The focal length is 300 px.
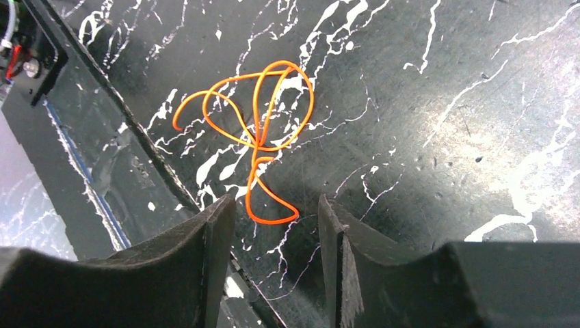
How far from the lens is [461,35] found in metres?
0.148

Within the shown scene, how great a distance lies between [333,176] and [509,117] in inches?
3.53

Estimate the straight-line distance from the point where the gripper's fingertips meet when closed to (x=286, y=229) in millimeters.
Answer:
38

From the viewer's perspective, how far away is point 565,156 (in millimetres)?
128

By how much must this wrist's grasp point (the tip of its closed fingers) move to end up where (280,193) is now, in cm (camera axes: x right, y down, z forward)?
(0.2, -0.2, 3.4)

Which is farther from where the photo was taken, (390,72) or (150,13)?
(150,13)

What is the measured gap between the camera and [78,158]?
0.272 meters

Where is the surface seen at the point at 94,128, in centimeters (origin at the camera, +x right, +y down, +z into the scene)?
(-17.9, -3.5, 26.7)

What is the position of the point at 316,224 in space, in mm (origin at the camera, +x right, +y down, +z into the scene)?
(15, 33, 173)

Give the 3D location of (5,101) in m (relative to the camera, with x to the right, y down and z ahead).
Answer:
(-0.324, -0.075, 0.334)

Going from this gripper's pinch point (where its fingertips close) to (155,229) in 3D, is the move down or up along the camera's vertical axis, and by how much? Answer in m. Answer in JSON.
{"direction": "down", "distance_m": 0.031}

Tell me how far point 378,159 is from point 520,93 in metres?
0.071

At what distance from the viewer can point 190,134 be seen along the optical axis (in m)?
0.216

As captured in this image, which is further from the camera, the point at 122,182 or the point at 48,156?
the point at 48,156

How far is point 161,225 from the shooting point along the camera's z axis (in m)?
0.224

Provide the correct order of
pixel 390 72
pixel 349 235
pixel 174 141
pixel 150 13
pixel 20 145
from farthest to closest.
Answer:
pixel 20 145 → pixel 150 13 → pixel 174 141 → pixel 390 72 → pixel 349 235

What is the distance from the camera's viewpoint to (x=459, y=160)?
145 millimetres

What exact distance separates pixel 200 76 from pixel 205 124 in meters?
0.037

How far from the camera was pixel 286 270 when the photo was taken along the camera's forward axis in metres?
0.178

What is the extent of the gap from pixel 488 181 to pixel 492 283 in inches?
5.14

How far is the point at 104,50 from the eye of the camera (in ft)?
0.870

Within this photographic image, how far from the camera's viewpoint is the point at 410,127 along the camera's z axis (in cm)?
15.5

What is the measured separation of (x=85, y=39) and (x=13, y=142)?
0.150 meters

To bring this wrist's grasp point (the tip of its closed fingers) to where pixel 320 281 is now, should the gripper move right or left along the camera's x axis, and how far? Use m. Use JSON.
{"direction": "right", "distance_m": 0.025}

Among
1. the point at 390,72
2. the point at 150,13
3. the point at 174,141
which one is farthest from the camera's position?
the point at 150,13

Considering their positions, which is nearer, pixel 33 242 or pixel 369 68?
pixel 369 68

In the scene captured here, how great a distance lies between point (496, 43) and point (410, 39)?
0.132ft
